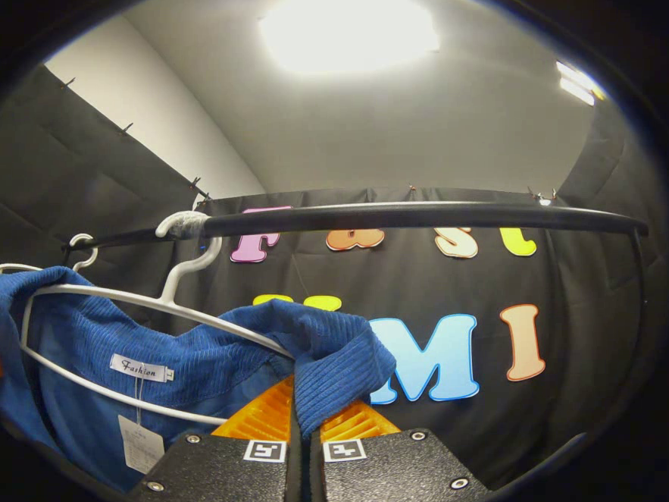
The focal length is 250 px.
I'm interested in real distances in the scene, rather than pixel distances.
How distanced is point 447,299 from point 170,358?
2.427 feet

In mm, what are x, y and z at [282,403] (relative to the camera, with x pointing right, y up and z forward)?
(-23, -86, 97)

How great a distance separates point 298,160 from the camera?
7.283 ft

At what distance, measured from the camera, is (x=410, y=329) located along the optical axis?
656 millimetres

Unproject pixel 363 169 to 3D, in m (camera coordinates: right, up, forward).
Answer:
(0.299, 0.906, 2.265)

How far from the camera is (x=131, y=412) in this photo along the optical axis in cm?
8.6

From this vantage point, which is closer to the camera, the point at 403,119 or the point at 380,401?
the point at 380,401

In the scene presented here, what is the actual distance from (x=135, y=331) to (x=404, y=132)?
7.204 ft

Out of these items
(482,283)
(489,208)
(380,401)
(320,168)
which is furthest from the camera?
(320,168)

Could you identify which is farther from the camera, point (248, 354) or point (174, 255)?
point (174, 255)

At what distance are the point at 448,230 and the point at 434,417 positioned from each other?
0.730 metres

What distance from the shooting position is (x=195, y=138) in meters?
1.533

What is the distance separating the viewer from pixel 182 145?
55.37 inches

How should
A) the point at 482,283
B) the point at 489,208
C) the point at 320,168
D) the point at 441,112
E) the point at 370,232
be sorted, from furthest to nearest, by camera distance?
the point at 320,168 > the point at 441,112 > the point at 370,232 > the point at 482,283 > the point at 489,208

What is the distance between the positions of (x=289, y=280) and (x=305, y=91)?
5.368 ft

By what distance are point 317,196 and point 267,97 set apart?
126.7cm

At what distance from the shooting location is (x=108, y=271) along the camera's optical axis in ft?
2.038

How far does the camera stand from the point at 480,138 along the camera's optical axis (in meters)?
1.639

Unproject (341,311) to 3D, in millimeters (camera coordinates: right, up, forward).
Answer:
(24, -211, 734)

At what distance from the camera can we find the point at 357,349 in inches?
4.82

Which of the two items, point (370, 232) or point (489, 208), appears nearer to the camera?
point (489, 208)

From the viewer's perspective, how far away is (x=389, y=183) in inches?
94.98

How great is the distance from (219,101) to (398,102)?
144.4 centimetres
